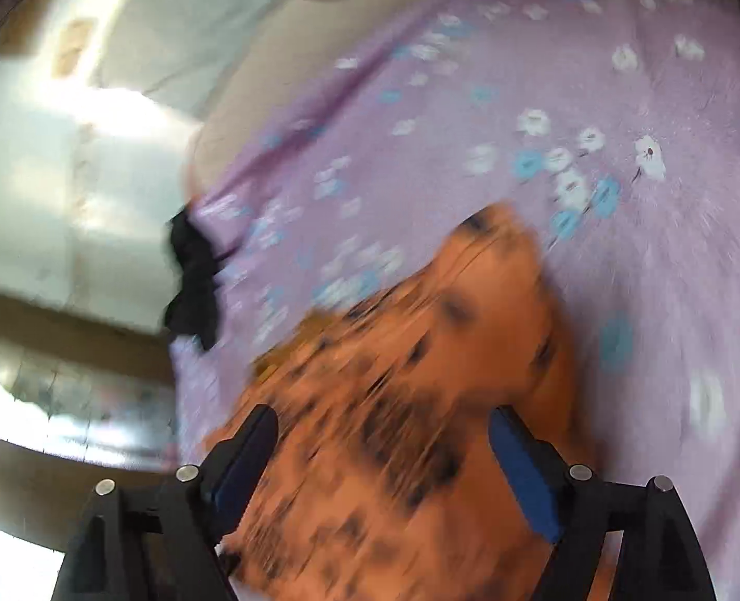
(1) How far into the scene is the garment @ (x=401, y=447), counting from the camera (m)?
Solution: Looking through the camera, the garment @ (x=401, y=447) is about 0.160m away.
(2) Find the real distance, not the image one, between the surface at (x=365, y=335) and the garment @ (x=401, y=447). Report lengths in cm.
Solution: The distance of the surface at (x=365, y=335) from the garment @ (x=401, y=447) is about 8.4cm.
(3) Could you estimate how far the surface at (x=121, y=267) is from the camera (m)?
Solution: Along the camera's viewing axis, the surface at (x=121, y=267) is 0.965m out.
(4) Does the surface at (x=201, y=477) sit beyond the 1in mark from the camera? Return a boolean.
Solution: True
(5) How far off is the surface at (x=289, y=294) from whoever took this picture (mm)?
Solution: Looking through the camera, the surface at (x=289, y=294) is about 369mm away.
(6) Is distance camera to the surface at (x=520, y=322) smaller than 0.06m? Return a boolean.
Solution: False
